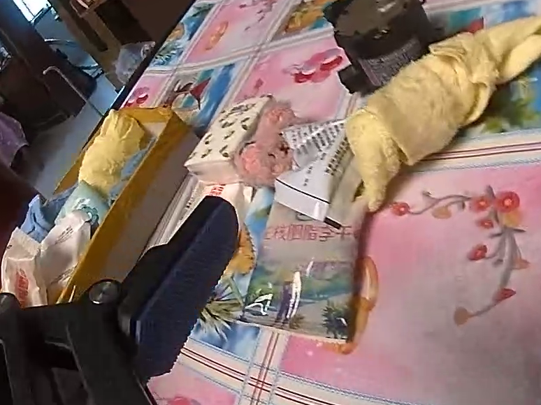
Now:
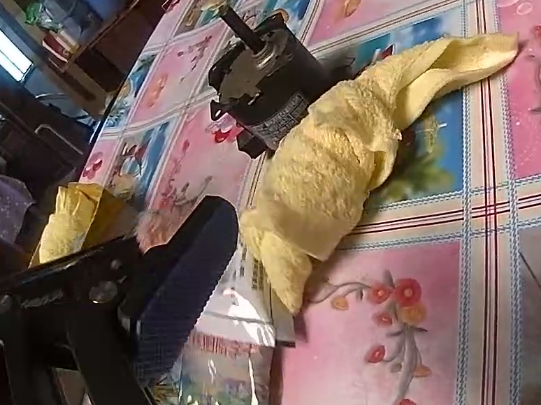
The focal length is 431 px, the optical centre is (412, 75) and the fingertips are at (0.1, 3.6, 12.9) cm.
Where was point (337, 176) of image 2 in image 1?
[454, 104]
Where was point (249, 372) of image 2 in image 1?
[339, 253]
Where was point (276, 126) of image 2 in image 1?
[390, 62]
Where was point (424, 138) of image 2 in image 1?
[518, 88]
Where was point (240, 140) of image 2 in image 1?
[342, 75]
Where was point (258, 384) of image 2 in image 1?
[348, 263]
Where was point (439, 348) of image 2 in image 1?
[537, 244]
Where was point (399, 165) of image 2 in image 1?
[494, 107]
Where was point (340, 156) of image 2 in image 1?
[457, 89]
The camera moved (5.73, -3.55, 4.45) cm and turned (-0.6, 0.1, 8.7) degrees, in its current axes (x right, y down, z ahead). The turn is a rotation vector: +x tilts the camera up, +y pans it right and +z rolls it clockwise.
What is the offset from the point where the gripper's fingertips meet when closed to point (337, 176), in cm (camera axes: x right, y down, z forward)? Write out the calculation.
In image 1: (454, 104)
Lens distortion: small
With the camera's turn undone = (454, 104) rotated by (0.6, -0.1, -8.7) degrees = (457, 93)
Shift in x = 457 - 337 = 120 px
Pixels from centre = 457 - 412 = 45 px
Depth = (focal length · move right - pixels from centre · move ahead) / shift = (431 · 5.73 - 45 · 4.45) / 120 = (2469.63 - 200.25) / 120 = 2269.38 / 120 = 18.9 cm
Right of the camera ≈ -3.4 cm
Down from the camera ≈ 4.6 cm
From the fingertips = (right, down, depth) - fingertips = (-3.4, 4.6, 18.9) - (0.1, 3.6, 12.9) = (-3.5, 1.0, 6.0) cm
If I closed now, would that point be between the fingertips? no
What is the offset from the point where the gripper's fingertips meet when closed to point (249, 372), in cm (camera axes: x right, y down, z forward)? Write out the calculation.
In image 1: (339, 253)
Lens distortion: too large to triangulate
Estimated depth ≈ 14.8 cm
Right of the camera ≈ -7.3 cm
Down from the camera ≈ 13.3 cm
From the fingertips = (right, down, depth) - fingertips = (-7.3, 13.3, 14.8) - (0.1, 3.6, 12.9) = (-7.4, 9.7, 1.9) cm
If I closed now, would that point be between the fingertips? no
